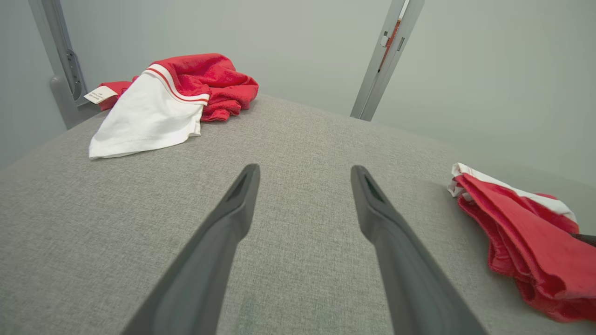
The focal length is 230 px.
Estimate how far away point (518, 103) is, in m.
0.65
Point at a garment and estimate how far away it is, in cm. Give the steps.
Location: (191, 90)
Edges: (106, 117), (254, 80)
Size in pixels = √((254 - 106)² + (117 - 80)²) = 153 px
True size ≈ 21.6 cm
Distance = focal length · true size / size in pixels = 230 · 21.6 / 153 = 32.5 cm
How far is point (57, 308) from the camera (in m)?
0.13
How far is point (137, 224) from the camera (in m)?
0.18
